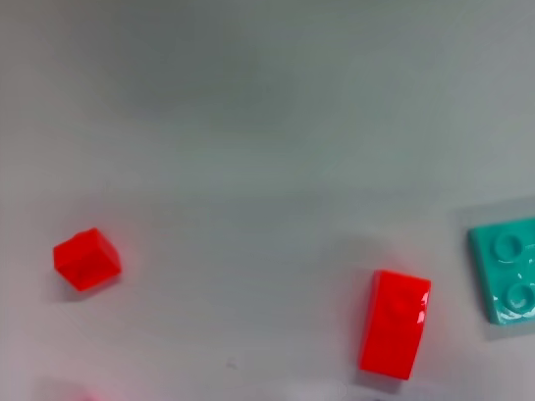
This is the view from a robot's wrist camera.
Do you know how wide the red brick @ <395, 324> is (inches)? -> 0.7 in
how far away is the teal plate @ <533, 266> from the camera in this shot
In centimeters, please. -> 19.1 cm
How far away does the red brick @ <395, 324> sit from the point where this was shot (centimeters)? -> 18.2 cm
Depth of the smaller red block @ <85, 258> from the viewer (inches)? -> 7.6 in
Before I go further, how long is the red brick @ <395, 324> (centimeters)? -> 3.3 cm
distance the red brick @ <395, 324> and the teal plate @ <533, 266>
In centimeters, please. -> 4.9 cm
